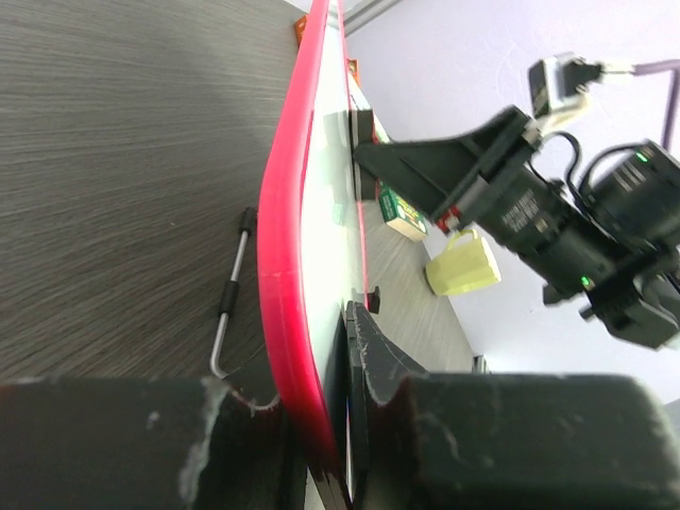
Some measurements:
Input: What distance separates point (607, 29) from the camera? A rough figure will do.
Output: 66 centimetres
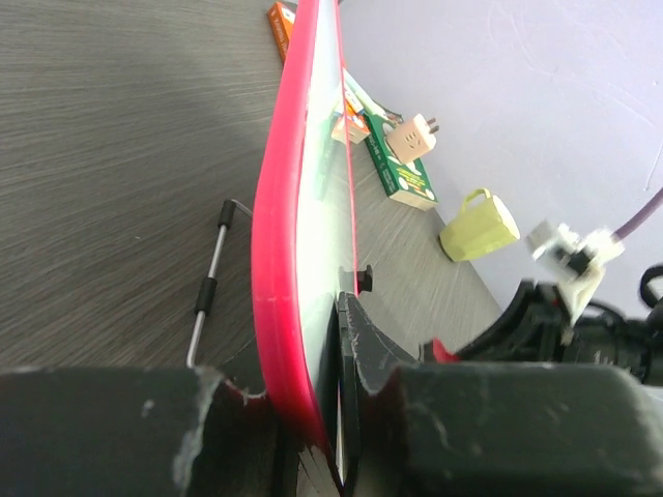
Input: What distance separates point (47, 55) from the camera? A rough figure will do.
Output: 28 centimetres
